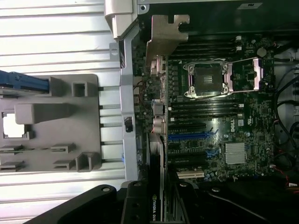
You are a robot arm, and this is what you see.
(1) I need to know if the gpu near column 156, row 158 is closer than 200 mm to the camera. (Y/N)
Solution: Y
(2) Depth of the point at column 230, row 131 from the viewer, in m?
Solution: 0.391 m
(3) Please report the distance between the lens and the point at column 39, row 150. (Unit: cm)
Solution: 39.5 cm
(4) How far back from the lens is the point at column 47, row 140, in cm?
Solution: 39.8 cm
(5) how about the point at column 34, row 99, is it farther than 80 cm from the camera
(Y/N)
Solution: N
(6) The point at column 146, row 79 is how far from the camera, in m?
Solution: 0.381 m
